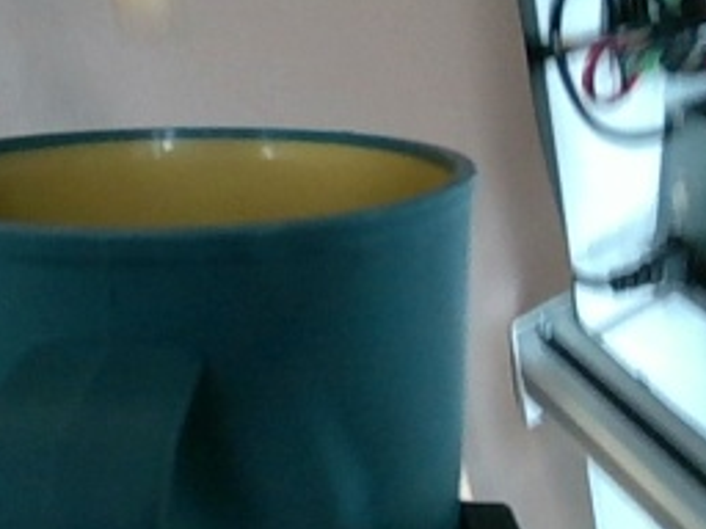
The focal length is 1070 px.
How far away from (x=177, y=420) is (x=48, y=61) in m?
0.33

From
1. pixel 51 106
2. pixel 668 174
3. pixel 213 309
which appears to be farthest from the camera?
pixel 668 174

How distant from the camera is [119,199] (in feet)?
0.53

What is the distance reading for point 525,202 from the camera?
56.2 centimetres

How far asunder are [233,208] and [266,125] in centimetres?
30.6

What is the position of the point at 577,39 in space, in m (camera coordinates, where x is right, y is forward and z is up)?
(0.109, 0.529, 0.111)

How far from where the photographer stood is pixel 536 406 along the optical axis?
2.111 feet

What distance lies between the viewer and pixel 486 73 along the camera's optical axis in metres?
0.51

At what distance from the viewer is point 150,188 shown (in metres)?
0.16

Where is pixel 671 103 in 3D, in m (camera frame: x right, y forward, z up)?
(0.171, 0.591, 0.088)

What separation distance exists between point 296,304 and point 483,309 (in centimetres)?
48.7

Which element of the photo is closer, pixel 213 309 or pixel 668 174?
pixel 213 309

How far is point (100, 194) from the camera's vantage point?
0.526 feet

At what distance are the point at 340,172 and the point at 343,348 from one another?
0.171 feet

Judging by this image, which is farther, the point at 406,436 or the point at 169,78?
the point at 169,78

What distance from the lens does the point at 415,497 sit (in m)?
0.12

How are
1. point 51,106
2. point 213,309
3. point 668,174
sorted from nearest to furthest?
point 213,309, point 51,106, point 668,174

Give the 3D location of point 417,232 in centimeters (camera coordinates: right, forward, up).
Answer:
(0.7, 11.7, 0.4)

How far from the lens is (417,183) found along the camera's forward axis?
149 mm

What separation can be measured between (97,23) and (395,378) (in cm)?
32.1

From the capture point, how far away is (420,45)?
481 mm

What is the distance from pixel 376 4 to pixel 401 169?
1.060 feet
